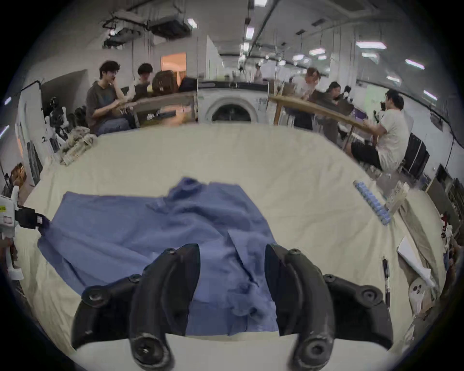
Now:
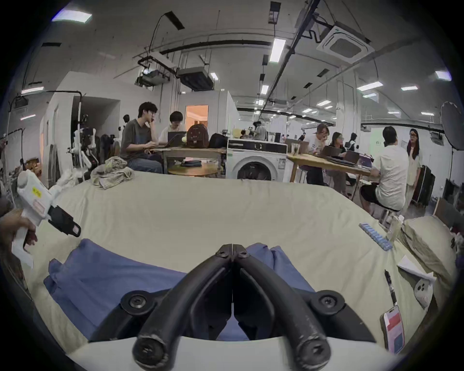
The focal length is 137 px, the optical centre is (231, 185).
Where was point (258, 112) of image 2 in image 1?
[244, 58]
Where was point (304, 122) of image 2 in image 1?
[294, 69]
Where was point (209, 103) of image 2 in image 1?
[186, 50]
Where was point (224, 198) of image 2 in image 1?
[181, 146]
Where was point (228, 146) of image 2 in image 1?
[198, 88]
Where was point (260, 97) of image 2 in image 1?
[245, 41]
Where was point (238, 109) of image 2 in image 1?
[220, 54]
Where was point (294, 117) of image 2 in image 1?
[284, 63]
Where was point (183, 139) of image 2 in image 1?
[149, 88]
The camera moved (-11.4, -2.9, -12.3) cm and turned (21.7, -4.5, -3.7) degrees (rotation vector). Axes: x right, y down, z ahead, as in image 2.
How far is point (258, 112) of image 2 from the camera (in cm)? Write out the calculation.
In image 1: (244, 58)
Lens distortion: too large to triangulate
Depth by eye ~ 734.0 cm
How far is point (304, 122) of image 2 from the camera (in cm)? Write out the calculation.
In image 1: (294, 69)
Lens distortion: too large to triangulate
Depth by eye ~ 688.6 cm
